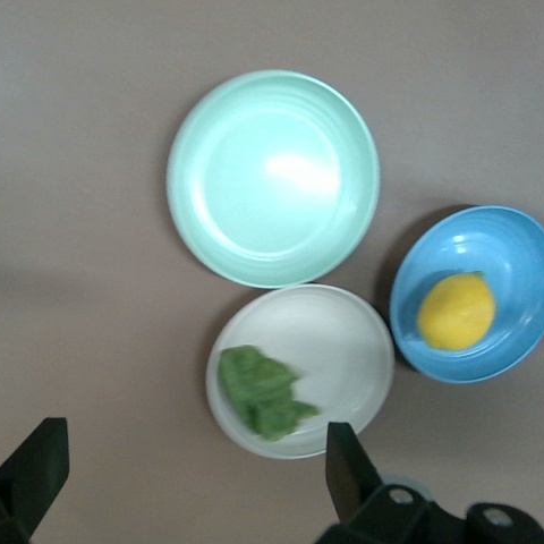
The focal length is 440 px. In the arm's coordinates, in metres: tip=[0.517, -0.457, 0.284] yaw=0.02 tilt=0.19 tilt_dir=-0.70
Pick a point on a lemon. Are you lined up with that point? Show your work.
Lemon: at (455, 317)
Spot straight below the gripper: (174, 280)
Error right in the image ≈ 0.270 m
Error up in the image ≈ -0.039 m
Image right, in the arm's axes = (cos(yaw), sin(yaw)) = (cos(0.02), sin(0.02)) = (1.000, 0.020)
Image up, in the arm's axes = (-sin(yaw), cos(yaw)) = (-0.020, 1.000)
Move = error right · image right + error up · image up = 0.270 · (1.000, 0.020) + (-0.039) · (-0.020, 1.000) = (0.271, -0.034) m
Goal = tip + move = (0.517, -0.457) + (0.271, -0.034) = (0.788, -0.491) m
Length of the move = √(0.271² + (-0.034)²) = 0.273 m
Lined up (within 0.02 m)? 0.273 ≥ 0.02, so no
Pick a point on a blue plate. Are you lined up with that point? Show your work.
Blue plate: at (495, 240)
Spot straight below the gripper: (174, 280)
Error right in the image ≈ 0.337 m
Error up in the image ≈ 0.030 m
Image right, in the arm's axes = (cos(yaw), sin(yaw)) = (cos(0.02), sin(0.02)) = (1.000, 0.020)
Image up, in the arm's axes = (-sin(yaw), cos(yaw)) = (-0.020, 1.000)
Move = error right · image right + error up · image up = 0.337 · (1.000, 0.020) + 0.030 · (-0.020, 1.000) = (0.336, 0.037) m
Goal = tip + move = (0.517, -0.457) + (0.336, 0.037) = (0.853, -0.420) m
Length of the move = √(0.336² + 0.037²) = 0.338 m
Lined up (within 0.02 m)? 0.338 ≥ 0.02, so no
